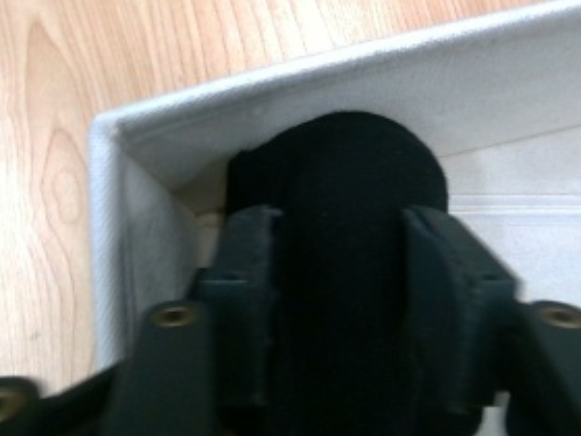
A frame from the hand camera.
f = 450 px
- what is distance of point column 461, row 208 to the camera
Measure in cm. Reply in plain English.
- The range from the camera to point column 461, row 208 is 18.8 centimetres.
- Is the gap between the camera and the box at pixel column 523, row 59 smaller than 20 centimetres?
- Yes.
- From the camera's point of view, is point column 25, row 374 more than 40 centimetres away?
- No.
- From where this photo was taken, how far away is point column 227, row 293? Measure in cm. Reply in plain English.
- As far as I can tell, point column 227, row 293 is 7.3 centimetres from the camera.
- How far away from the viewer does point column 505, row 55 sit? Measure in cm. Reply in plain English.
- Point column 505, row 55 lies at roughly 12.9 centimetres from the camera.
- Assess if point column 532, row 289 is at a larger distance from the camera than point column 457, row 374.
- Yes.
- Point column 250, row 227 — depth? Measure in cm. Reply in plain English.
- In this image, the depth of point column 250, row 227 is roughly 9.4 centimetres.
- how far is it point column 505, row 55 to the box at pixel column 523, row 59
Measure in cm. Reply in plain English.
- The real-world distance between point column 505, row 55 and the box at pixel column 523, row 59 is approximately 0.8 centimetres.
